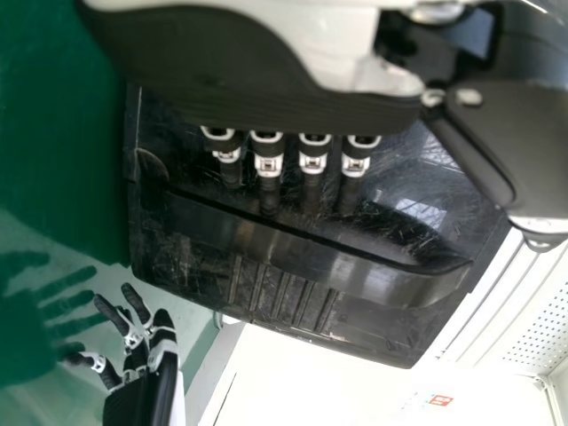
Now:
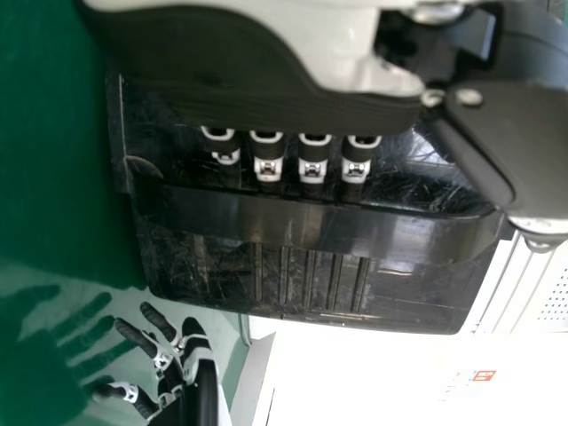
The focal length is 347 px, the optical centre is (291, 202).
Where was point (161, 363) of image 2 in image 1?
[131, 342]
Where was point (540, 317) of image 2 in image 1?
[506, 357]
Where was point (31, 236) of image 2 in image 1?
[30, 205]
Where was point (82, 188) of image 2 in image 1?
[84, 165]
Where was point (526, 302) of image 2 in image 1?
[495, 340]
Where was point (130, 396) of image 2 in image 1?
[98, 366]
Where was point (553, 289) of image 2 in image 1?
[523, 334]
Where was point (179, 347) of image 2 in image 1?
[150, 331]
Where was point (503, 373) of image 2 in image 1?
[461, 401]
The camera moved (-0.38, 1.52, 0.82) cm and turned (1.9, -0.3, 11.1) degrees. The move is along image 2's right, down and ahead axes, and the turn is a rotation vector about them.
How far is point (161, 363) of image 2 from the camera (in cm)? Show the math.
Match in image 1: (131, 342)
Lens distortion: too large to triangulate
Estimated depth ≈ 19.9 cm
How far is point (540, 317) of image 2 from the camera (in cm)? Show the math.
Match in image 1: (506, 357)
Lens distortion: too large to triangulate
Estimated depth ≈ 55.3 cm
